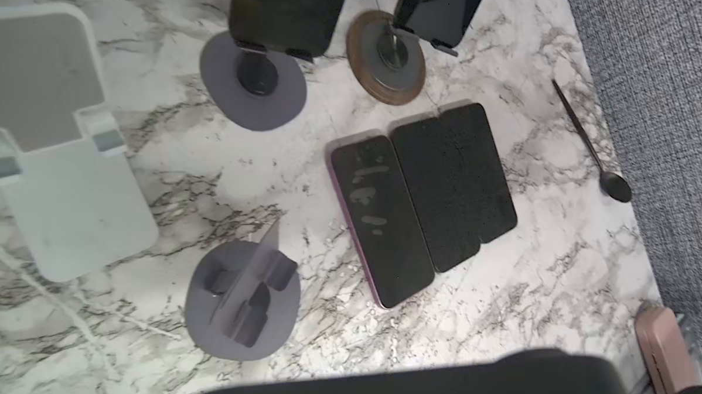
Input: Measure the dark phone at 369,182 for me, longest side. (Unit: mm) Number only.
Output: 144
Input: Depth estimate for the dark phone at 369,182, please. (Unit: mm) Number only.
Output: 367
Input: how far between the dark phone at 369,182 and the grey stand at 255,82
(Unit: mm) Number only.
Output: 126
